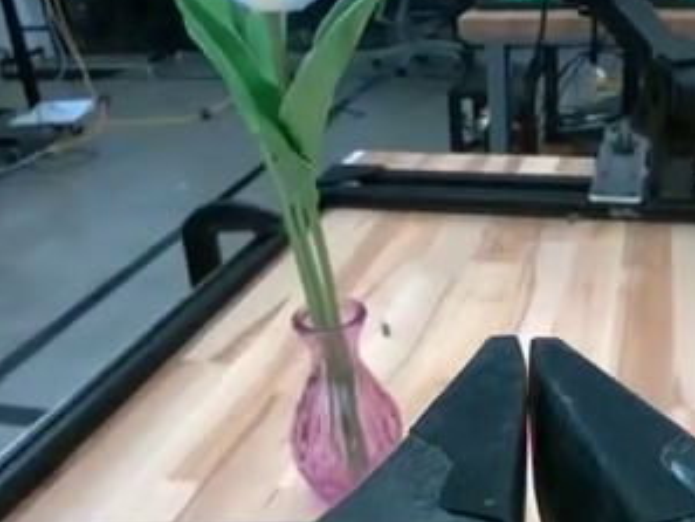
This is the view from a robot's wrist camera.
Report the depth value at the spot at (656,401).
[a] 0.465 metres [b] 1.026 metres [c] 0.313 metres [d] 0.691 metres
a
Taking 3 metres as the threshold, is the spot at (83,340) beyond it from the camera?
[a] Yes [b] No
b
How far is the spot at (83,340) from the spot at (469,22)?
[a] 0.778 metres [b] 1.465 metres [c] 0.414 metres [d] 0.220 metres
b
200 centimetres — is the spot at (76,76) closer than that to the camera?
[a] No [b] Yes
a
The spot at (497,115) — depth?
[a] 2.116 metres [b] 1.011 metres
a
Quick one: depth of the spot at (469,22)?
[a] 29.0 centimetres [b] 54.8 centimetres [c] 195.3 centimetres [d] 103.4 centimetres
c
